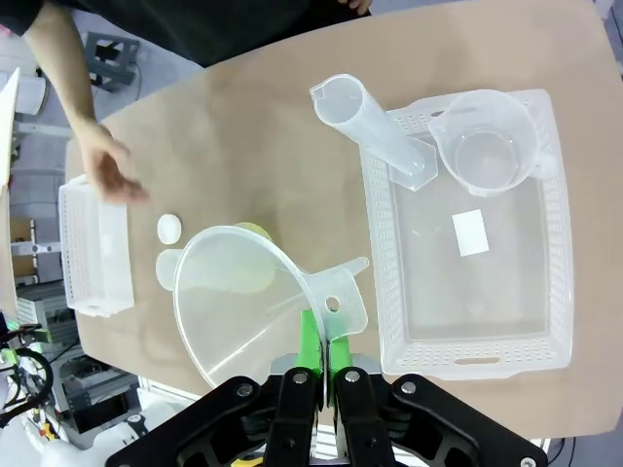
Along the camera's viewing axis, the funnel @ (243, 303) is 198 mm out.
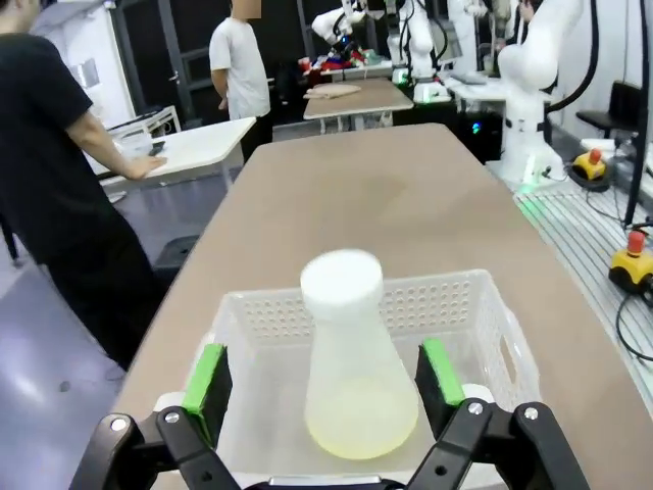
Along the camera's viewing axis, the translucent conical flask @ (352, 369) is 231 mm out.
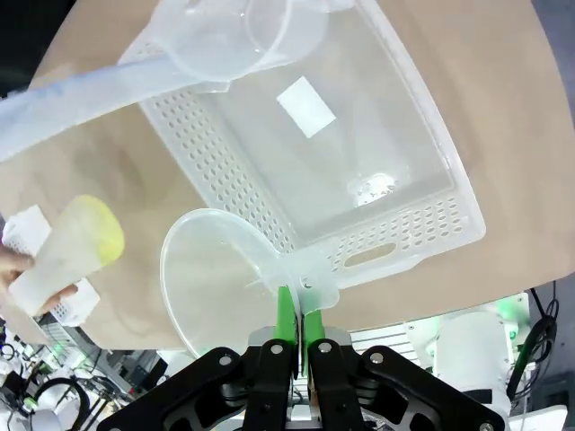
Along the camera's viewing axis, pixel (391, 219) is 322 mm out.
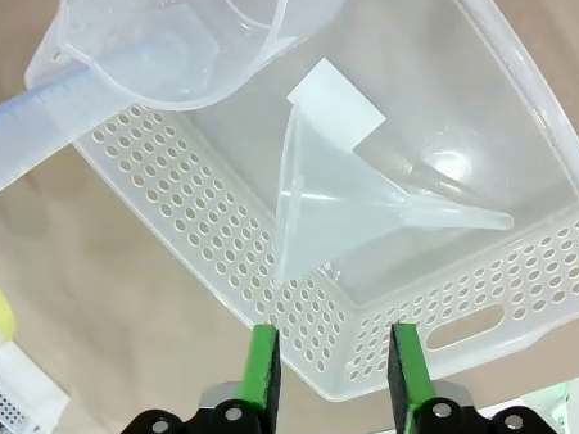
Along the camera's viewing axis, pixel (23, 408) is 735 mm out.
